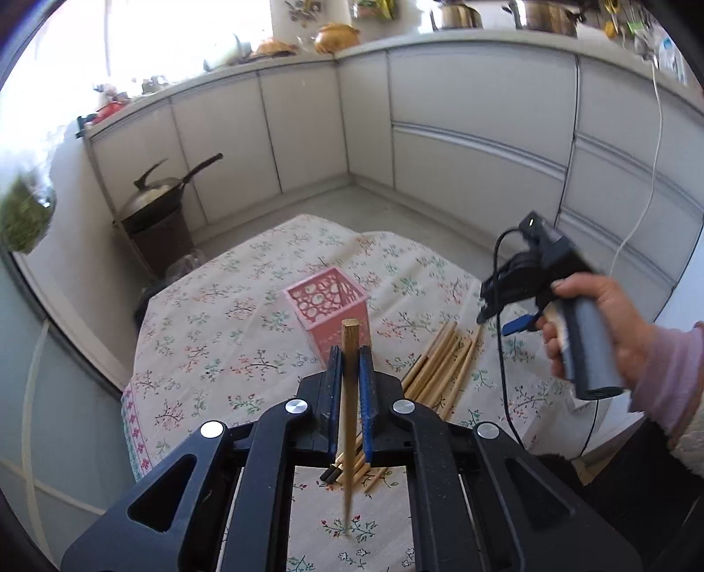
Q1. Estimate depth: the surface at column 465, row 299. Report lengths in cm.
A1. 41.0

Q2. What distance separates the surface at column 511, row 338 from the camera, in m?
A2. 0.340

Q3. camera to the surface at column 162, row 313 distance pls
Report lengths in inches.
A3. 17.7

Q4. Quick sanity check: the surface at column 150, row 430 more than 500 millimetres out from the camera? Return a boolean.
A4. False

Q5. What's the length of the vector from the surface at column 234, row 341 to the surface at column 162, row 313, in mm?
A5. 212

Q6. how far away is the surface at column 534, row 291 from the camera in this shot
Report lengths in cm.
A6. 21.4

